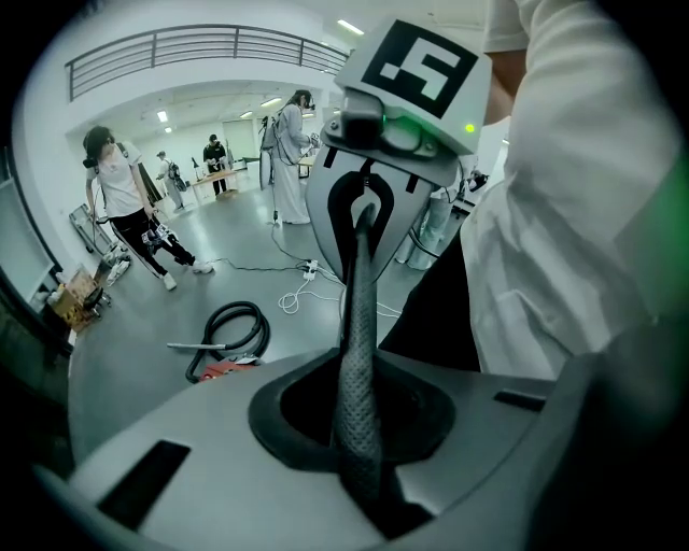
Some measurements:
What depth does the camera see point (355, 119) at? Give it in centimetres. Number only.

7.8

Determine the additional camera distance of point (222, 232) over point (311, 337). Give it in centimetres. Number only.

78.1

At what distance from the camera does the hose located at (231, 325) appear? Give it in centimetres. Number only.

94.4

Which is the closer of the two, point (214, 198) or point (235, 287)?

point (235, 287)

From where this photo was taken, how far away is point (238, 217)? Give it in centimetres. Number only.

208.7

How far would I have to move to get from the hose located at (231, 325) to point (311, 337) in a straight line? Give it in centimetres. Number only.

55.9

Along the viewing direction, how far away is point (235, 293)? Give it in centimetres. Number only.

115.2

